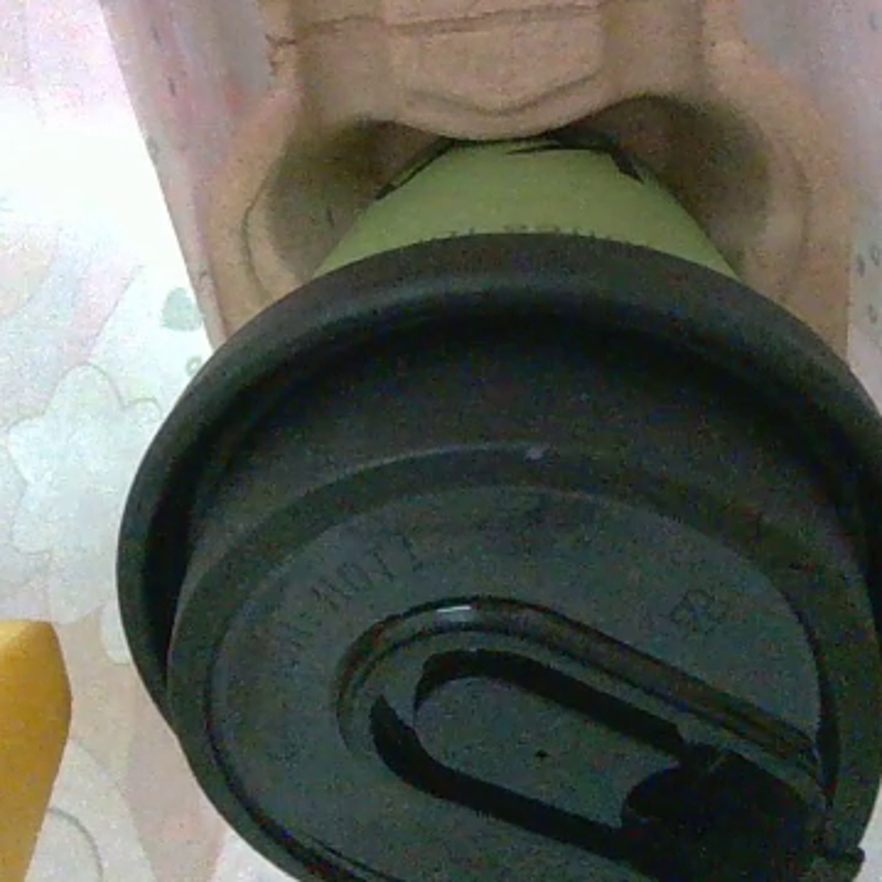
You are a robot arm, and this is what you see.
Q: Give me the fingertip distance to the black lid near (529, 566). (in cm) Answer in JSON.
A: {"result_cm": 1.7}
